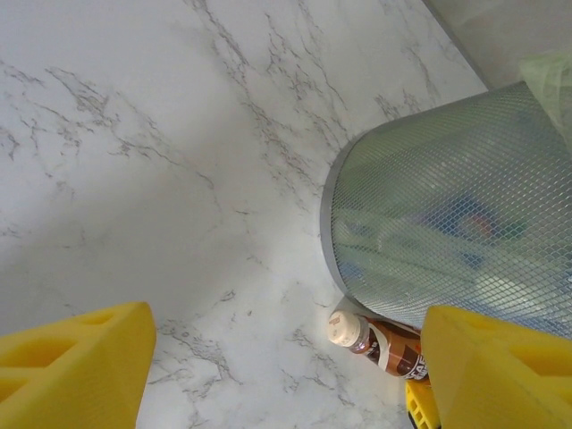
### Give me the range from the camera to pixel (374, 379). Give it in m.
approx. 0.397 meters

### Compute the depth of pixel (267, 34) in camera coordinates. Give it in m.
approx. 0.315 meters

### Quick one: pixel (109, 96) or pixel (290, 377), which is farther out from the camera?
pixel (290, 377)

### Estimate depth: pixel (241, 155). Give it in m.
approx. 0.299 meters

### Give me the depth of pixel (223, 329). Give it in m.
approx. 0.290 meters

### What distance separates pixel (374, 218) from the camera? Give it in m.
approx. 0.291 meters

